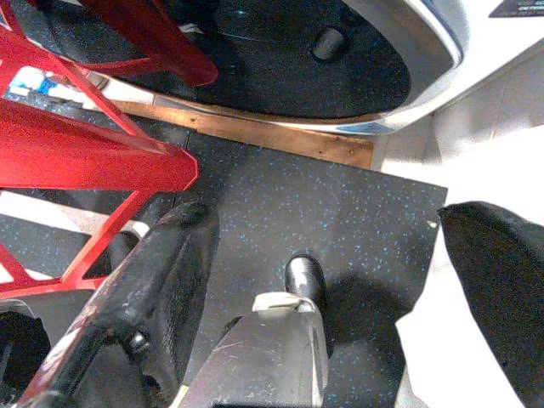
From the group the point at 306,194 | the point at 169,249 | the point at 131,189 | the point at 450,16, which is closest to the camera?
the point at 169,249

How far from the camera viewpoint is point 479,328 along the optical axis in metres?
0.085

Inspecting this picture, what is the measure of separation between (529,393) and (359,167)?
1.866 feet

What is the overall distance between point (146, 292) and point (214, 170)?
23.61 inches

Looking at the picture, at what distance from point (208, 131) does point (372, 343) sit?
50.7 centimetres

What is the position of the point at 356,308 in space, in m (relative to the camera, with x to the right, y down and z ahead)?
(0.152, 0.196, 0.622)

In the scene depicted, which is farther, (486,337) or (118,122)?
(118,122)

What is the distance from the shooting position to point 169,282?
6.3cm

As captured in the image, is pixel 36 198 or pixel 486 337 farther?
pixel 36 198

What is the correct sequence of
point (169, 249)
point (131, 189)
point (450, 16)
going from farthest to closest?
point (131, 189), point (450, 16), point (169, 249)

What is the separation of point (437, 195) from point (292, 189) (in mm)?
256

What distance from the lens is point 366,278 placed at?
2.032 feet

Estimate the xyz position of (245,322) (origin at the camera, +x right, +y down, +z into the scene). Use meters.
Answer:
(-0.018, 0.081, 0.227)

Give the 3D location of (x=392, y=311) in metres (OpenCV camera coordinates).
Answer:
(0.214, 0.199, 0.615)

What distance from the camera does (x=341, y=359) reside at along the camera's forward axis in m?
0.624

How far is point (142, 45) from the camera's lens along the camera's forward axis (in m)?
0.446

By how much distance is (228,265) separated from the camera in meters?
0.646

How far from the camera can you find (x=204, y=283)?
0.273 feet

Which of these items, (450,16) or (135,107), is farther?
(135,107)

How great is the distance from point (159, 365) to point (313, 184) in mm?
577

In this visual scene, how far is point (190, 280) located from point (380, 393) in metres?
0.672

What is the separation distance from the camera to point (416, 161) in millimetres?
754

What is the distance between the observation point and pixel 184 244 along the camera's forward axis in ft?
0.231
